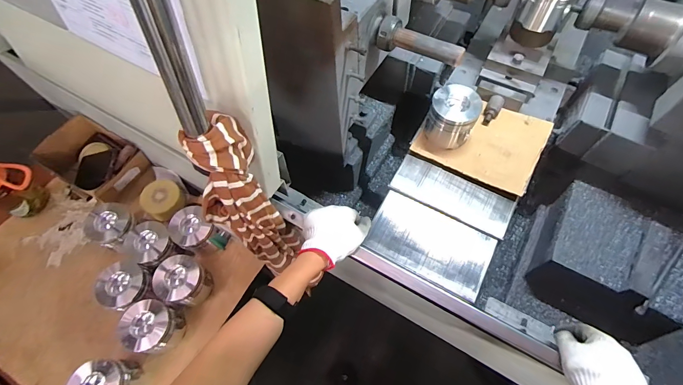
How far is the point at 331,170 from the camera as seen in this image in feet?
3.38

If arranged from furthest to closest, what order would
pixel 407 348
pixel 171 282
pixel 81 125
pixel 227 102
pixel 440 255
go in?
pixel 407 348, pixel 81 125, pixel 171 282, pixel 440 255, pixel 227 102

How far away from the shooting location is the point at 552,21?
0.66 m

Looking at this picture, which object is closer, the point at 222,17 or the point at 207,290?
the point at 222,17

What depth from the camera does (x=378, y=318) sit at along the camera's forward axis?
1349mm

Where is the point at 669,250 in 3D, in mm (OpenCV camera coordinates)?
(690, 123, 700)

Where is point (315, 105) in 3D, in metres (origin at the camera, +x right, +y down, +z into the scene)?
(-0.056, -0.184, 0.708)

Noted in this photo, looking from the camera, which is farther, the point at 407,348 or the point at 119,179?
the point at 407,348

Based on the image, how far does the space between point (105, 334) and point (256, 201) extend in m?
0.55

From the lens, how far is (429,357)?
1279 mm

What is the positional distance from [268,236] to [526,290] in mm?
660

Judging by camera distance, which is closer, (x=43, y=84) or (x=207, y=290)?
(x=207, y=290)

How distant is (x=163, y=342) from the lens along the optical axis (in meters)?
0.65

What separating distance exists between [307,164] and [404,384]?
0.91 meters

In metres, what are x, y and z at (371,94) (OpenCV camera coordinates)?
(0.087, -0.285, 0.967)

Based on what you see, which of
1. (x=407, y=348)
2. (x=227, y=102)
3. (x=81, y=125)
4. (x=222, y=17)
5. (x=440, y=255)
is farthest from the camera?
(x=407, y=348)

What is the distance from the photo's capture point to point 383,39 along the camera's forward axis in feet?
2.04

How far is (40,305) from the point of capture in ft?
2.38

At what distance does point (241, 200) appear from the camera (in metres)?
0.46

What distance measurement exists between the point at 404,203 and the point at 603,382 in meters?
0.38

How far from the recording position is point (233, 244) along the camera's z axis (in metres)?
0.79

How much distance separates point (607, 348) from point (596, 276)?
32.4 centimetres

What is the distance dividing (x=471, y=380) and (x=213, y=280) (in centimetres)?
102.0
